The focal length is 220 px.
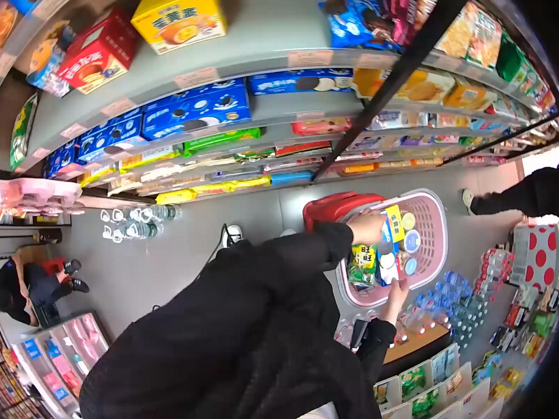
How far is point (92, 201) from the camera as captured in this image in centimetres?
98.0

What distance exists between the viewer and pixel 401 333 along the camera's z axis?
1.042 meters

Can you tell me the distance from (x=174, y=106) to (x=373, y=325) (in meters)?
0.627

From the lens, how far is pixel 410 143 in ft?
2.379

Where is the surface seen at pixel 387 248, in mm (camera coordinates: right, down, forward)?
(303, 109, 536)

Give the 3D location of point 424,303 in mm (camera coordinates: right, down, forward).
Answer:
(1085, 682, 1200)

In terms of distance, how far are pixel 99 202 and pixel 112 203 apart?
0.391 feet

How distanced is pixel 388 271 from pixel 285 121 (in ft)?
1.572

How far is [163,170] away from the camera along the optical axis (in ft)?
2.244

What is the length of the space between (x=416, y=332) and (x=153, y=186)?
5.747ft

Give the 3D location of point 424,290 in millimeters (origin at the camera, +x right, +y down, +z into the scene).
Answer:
(1137, 616, 1285)

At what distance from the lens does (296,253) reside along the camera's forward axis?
1.041 ft

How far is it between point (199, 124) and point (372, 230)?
1.296ft

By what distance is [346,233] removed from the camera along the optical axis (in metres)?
0.348

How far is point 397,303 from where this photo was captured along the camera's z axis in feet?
1.366

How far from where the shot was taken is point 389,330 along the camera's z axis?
380mm

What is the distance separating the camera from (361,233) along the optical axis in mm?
392
